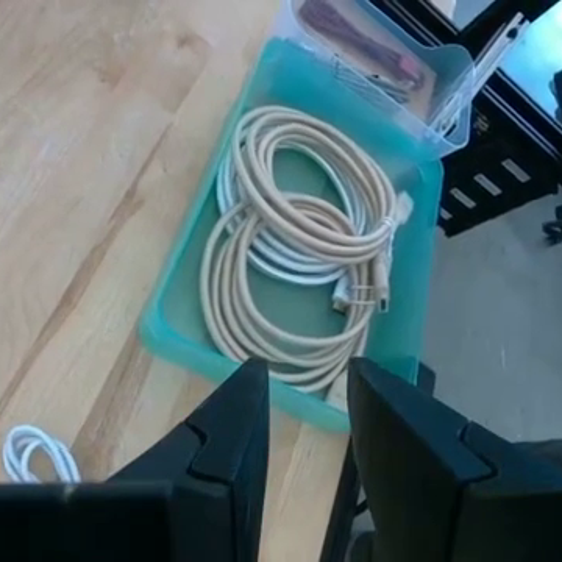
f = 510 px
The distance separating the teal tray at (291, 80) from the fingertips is 35.8 centimeters.
